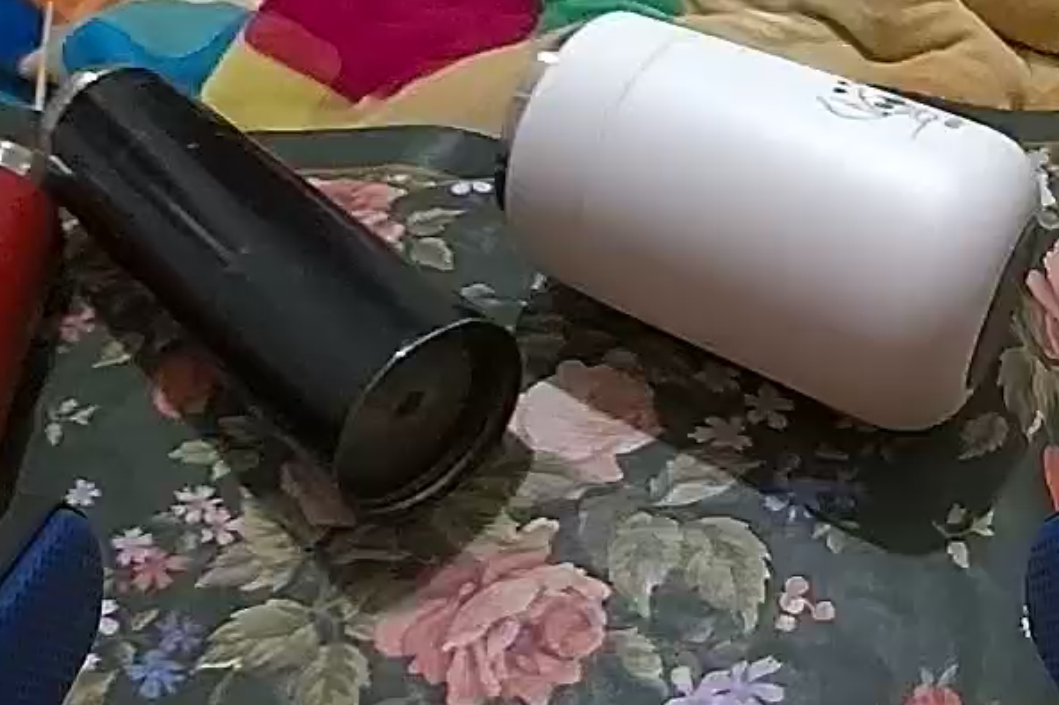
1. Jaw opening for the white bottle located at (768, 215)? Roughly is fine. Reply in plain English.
roughly 81 millimeters
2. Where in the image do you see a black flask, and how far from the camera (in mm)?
(286, 277), 287 millimeters
